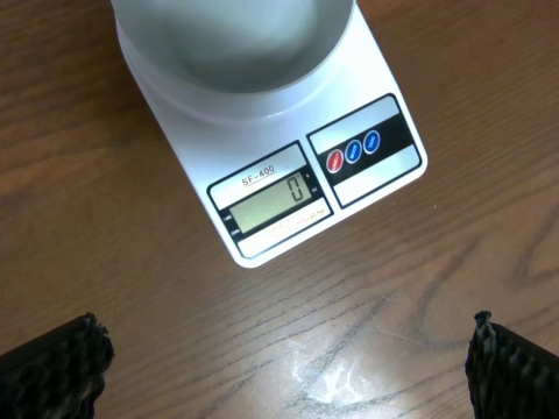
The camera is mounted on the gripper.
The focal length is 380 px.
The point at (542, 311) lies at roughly 28.7 centimeters from the camera.
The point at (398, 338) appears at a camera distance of 27.5 centimeters.
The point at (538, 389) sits 7.0 centimeters from the camera.
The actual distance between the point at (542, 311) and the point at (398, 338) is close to 12.0 centimeters.
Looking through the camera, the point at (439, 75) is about 28.0 centimeters away.
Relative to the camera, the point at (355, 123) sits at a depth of 25.1 centimeters.
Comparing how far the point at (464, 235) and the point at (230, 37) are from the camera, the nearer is the point at (230, 37).
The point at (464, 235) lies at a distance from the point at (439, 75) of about 12.3 centimeters.
